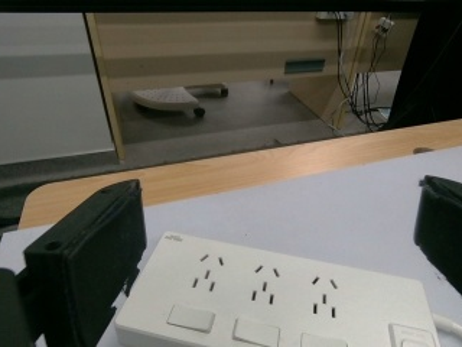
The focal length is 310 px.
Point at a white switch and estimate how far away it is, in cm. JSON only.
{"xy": [189, 318], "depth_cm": 20.7}
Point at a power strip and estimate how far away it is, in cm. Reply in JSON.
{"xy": [223, 294], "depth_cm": 22.4}
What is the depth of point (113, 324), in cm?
22.3
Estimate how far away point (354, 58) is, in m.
1.546
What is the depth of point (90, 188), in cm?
37.3
